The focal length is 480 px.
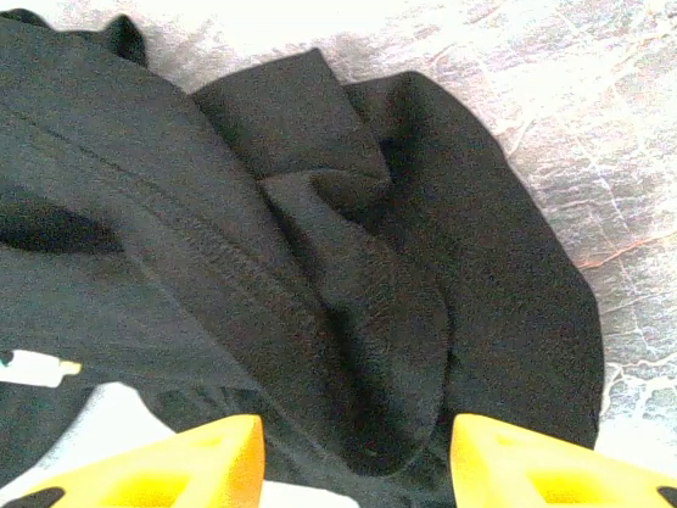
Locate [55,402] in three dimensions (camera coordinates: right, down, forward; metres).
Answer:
(-0.146, 0.077, 0.248)

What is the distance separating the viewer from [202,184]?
0.430 ft

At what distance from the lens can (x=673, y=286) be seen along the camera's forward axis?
125 millimetres

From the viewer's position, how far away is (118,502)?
68 millimetres

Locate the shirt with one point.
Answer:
(364, 335)

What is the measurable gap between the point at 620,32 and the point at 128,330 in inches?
6.93

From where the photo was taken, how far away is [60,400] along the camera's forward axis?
0.25 metres

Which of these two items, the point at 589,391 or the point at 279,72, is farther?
the point at 279,72

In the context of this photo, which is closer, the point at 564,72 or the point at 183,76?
the point at 564,72

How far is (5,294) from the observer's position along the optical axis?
0.556 feet

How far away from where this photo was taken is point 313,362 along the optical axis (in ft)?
0.38

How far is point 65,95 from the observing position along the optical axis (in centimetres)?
15.0

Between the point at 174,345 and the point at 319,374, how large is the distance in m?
0.07

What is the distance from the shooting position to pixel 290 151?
0.15m

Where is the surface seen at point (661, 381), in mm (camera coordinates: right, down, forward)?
(91, 36, 129)

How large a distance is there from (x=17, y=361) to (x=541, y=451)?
0.23 meters

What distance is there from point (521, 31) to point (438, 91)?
0.097 ft
